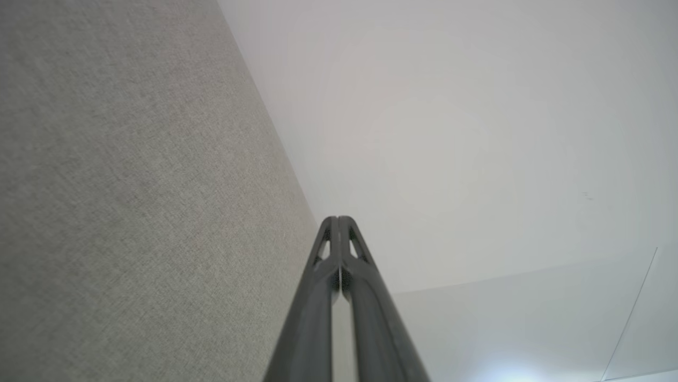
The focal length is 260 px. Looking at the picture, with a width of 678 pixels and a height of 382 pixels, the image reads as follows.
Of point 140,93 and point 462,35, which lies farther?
point 462,35

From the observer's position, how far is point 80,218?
0.442ft

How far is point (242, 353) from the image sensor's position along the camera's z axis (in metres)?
0.223

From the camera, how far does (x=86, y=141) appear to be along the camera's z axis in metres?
0.144

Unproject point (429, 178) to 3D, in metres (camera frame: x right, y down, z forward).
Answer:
(0.218, -0.032, 0.638)

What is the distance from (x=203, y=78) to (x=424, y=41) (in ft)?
1.330

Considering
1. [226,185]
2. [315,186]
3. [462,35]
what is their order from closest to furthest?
[226,185] < [462,35] < [315,186]

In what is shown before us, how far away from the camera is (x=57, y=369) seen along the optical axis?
11.5 centimetres

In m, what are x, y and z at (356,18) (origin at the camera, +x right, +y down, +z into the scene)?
(0.033, -0.320, 0.474)

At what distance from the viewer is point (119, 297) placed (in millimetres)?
145

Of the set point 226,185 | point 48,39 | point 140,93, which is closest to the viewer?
point 48,39

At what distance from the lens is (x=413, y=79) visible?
52.0cm

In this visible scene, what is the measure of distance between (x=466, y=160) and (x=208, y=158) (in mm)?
548

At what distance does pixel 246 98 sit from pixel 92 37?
0.187 metres

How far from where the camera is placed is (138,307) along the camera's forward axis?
0.154 metres

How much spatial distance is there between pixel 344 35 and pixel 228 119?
0.332 meters

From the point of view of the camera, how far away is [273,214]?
0.324 metres

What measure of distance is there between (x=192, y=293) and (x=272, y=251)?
11.4cm

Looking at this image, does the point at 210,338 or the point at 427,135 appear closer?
the point at 210,338

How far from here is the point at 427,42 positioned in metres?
0.480

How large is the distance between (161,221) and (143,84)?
0.336 ft

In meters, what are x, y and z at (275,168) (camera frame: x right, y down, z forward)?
(-0.088, -0.032, 0.363)

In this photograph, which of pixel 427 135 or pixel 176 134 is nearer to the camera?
pixel 176 134
